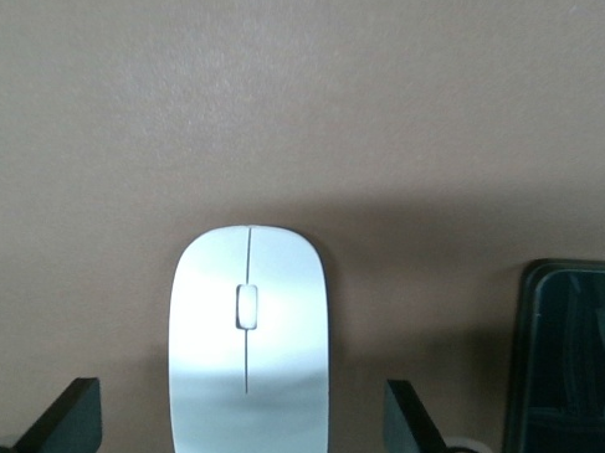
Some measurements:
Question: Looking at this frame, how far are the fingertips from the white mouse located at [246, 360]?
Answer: Approximately 1.0 centimetres.

